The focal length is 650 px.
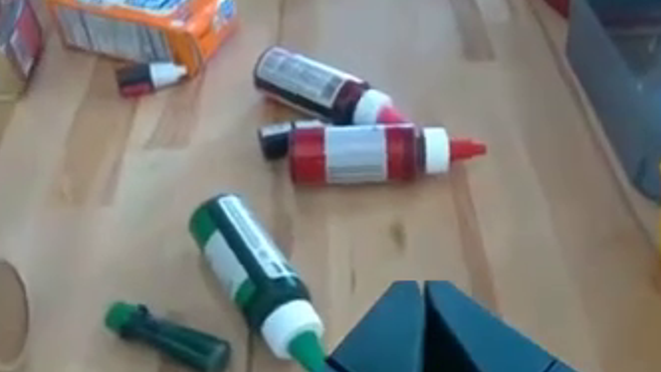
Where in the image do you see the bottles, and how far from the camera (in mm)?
(377, 152), 382 mm

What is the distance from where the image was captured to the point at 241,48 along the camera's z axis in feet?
1.683

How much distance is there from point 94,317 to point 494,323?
304 millimetres

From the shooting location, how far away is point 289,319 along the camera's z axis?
12.00 inches

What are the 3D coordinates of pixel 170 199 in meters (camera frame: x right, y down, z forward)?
(-0.098, 0.009, 0.403)

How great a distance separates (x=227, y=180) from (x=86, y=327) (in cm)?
12.2

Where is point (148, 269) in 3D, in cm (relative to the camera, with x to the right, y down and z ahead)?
(-10.1, 4.7, 36.7)

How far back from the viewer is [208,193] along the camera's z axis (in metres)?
0.406

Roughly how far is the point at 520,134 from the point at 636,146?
0.078 meters

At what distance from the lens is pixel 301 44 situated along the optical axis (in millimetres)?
514

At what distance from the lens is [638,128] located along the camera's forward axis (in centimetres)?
37.0

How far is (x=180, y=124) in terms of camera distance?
0.453 metres

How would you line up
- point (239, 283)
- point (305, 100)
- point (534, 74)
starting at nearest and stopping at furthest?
point (239, 283) → point (305, 100) → point (534, 74)

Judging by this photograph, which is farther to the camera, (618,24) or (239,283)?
(618,24)

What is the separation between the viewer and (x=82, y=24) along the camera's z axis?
49.5 cm

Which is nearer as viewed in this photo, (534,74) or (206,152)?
(206,152)

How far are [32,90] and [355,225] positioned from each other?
27.2 cm

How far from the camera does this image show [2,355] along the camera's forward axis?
0.310 meters
